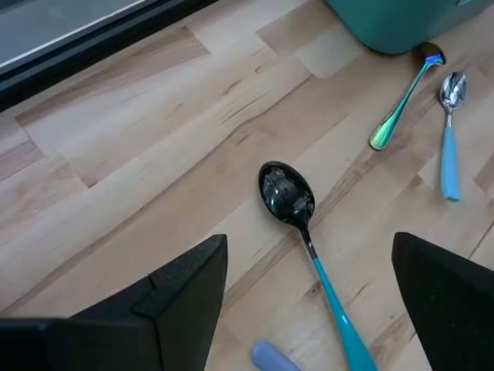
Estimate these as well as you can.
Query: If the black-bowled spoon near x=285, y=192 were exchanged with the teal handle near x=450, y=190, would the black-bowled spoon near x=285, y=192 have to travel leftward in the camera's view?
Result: No.
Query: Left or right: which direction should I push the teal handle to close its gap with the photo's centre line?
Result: Left.
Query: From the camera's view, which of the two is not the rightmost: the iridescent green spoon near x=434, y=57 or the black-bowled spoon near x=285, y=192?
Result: The black-bowled spoon.
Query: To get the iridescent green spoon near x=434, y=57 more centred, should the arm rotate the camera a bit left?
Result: No.
